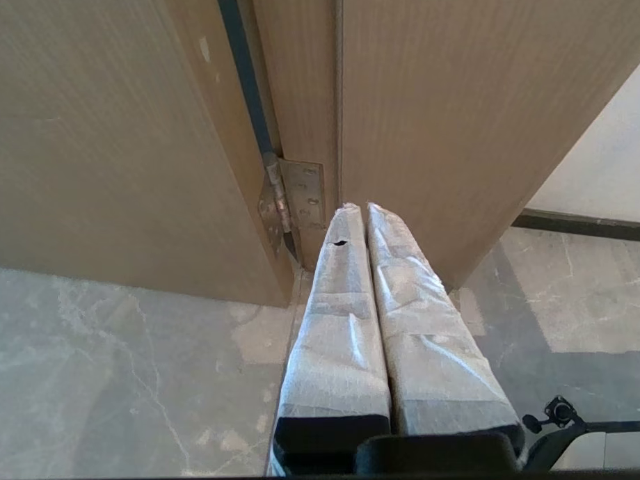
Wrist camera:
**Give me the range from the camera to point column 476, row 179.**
16.4 inches

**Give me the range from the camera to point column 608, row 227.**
30.2 inches

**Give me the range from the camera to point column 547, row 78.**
11.5 inches

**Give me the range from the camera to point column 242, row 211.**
16.7 inches

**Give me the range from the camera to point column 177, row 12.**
9.1 inches

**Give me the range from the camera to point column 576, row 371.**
26.9 inches

